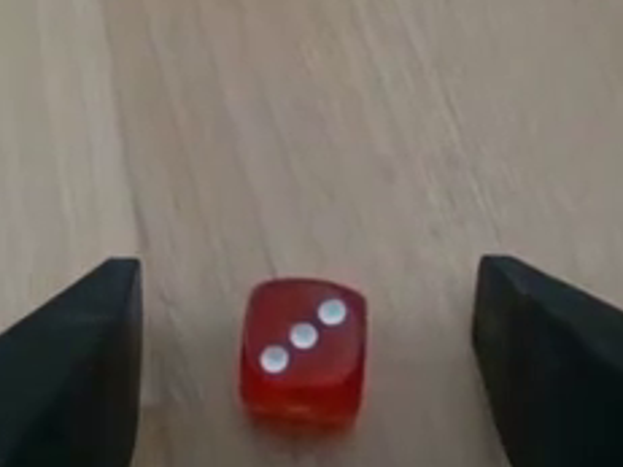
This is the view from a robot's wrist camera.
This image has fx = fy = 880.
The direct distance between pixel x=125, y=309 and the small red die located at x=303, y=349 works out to 2.2 centimetres.
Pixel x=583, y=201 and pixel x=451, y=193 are 1.7 centimetres apart.
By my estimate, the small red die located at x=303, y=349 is 10.3 centimetres from the camera.
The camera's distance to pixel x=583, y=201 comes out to 12.0 centimetres.
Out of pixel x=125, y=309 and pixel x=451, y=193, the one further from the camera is pixel x=451, y=193.
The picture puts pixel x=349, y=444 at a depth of 10.9 centimetres.
